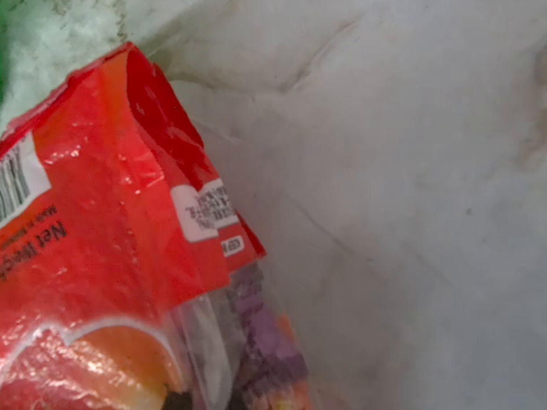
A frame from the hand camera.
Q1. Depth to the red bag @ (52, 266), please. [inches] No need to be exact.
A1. Around 3 inches.

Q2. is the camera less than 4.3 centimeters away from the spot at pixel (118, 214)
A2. no

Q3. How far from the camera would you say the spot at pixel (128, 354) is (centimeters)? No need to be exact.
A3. Looks like 8 centimeters.

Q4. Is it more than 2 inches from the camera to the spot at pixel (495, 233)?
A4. yes

